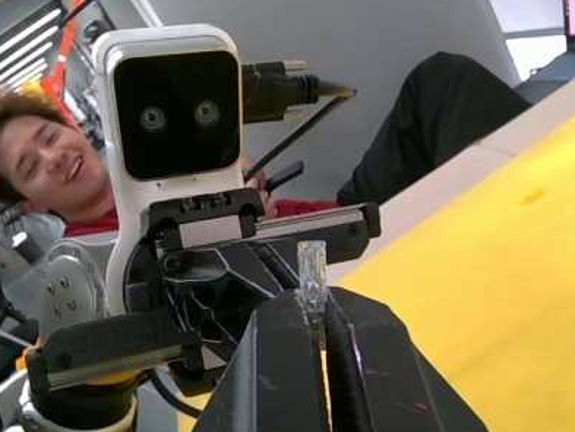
Operator: please estimate depth for the spot at pixel (564, 119)
Measure in cm.
Robot: 56.9cm
Operator: Less than 10cm from the camera: is that where the spot at pixel (177, 368) is? Return a boolean.
Robot: false
Operator: Compute the depth of the spot at pixel (297, 341) in camera coordinates. Measure in cm.
Robot: 7.4cm
Operator: Distance of the spot at pixel (177, 368) relative to the spot at pixel (221, 312)? Measure in cm.
Robot: 3.3cm
Operator: Could you work out the distance between the spot at pixel (185, 278) and the spot at pixel (297, 341)? Measure in cm.
Robot: 8.2cm
Operator: What distance is the spot at pixel (338, 227) from the camera at? Measure in cm.
Robot: 19.5cm
